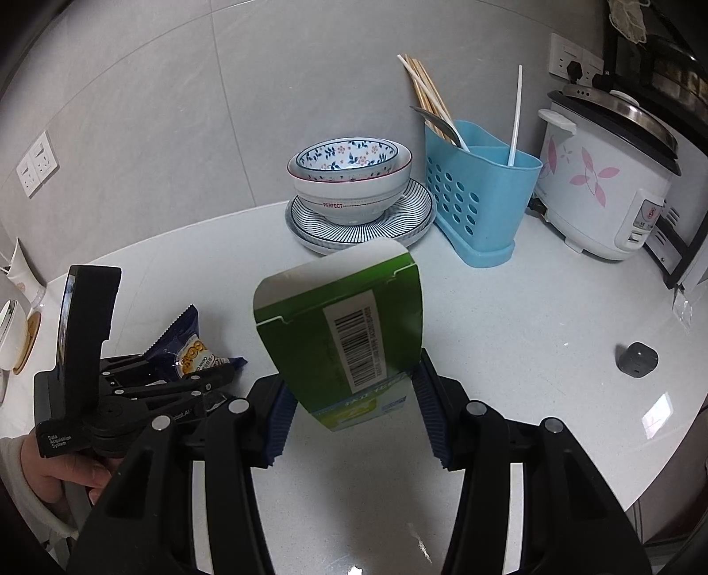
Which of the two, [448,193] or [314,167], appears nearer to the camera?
[448,193]

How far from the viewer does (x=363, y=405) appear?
0.382 feet

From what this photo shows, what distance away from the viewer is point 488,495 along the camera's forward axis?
4.1 cm

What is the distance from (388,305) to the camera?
0.08m

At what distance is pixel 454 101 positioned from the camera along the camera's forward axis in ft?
1.08

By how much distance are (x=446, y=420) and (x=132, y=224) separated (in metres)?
0.57

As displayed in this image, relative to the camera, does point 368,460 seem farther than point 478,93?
No

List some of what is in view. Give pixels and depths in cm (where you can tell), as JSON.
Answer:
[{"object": "green carton", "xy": [341, 319], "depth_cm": 7.9}, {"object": "blue cutlery holder", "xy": [478, 199], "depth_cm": 25.9}, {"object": "flowered bowl", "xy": [348, 156], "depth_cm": 36.8}, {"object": "wrapper", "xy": [190, 341], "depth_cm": 19.5}, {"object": "white rice cooker", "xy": [606, 186]}]

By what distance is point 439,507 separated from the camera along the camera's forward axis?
5.97 inches

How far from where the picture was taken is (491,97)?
32.2cm

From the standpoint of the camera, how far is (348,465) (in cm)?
18.1

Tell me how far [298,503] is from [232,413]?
158 millimetres

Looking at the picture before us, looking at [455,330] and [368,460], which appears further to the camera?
[455,330]

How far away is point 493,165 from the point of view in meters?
0.21

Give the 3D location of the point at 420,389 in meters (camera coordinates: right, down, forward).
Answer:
(0.023, 0.038, 0.098)

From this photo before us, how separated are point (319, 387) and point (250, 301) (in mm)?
234

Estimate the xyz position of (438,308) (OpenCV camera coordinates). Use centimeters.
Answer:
(8.0, 2.1, 27.5)

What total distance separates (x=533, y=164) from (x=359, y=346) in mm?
283
